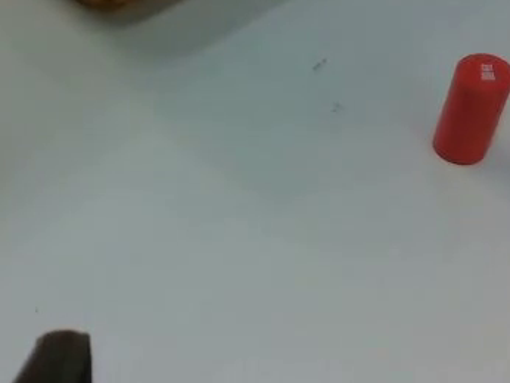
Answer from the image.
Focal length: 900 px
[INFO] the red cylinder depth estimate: 0.46 m
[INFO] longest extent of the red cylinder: 0.06 m
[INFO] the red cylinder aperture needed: 0.03 m
